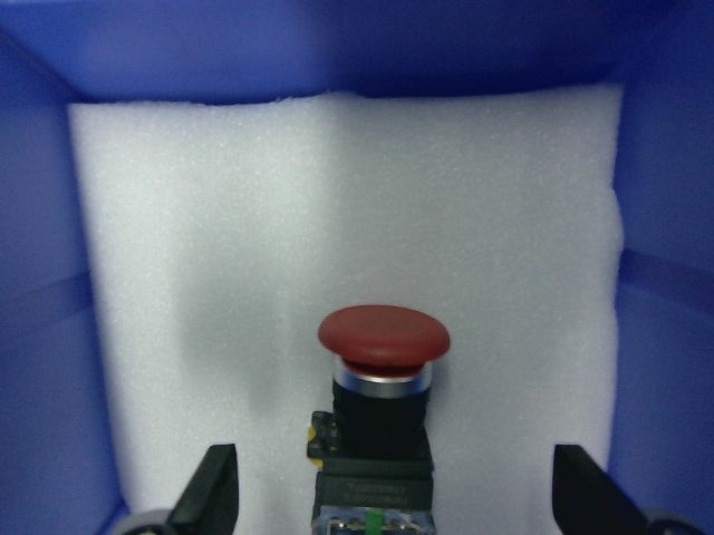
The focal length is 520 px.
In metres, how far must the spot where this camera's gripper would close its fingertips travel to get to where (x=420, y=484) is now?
0.013

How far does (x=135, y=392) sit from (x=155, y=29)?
4.50 inches

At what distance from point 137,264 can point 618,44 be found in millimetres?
159

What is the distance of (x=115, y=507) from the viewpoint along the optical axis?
0.178m

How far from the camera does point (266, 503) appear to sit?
18.3 cm

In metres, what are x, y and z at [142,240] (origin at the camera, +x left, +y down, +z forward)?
(0.070, -0.009, 0.166)

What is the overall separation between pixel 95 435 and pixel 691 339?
18.0 centimetres

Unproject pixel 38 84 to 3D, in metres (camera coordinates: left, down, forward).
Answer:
(0.091, -0.052, 0.145)

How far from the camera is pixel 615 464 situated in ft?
0.574

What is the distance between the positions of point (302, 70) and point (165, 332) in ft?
0.311

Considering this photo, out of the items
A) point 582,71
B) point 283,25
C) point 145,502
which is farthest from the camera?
point 145,502

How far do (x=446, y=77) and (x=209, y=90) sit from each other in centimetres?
7.2

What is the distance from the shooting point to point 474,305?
171 mm

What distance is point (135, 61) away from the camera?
0.145 metres

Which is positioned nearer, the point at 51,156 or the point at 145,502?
the point at 51,156

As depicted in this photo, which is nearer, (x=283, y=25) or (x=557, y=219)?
(x=283, y=25)

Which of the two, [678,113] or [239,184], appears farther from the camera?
[239,184]

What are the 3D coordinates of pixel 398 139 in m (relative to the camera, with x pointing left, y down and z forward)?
(-0.012, -0.041, 0.162)

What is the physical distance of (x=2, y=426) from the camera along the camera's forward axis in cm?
12.8

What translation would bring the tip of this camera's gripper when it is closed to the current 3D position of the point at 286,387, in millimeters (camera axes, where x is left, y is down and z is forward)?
(38, -17, 16)

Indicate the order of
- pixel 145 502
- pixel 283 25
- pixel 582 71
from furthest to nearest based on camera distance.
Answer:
pixel 145 502 → pixel 582 71 → pixel 283 25

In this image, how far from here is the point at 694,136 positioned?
12.9 centimetres

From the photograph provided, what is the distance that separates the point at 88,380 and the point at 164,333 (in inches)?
1.07

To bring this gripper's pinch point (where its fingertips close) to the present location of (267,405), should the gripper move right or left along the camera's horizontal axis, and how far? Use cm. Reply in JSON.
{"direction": "left", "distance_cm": 4.4}

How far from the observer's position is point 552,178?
0.163 m

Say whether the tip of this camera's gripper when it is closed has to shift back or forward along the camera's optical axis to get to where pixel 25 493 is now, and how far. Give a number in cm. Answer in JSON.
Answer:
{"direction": "back", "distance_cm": 2.6}

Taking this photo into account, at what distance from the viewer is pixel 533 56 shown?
0.149 metres
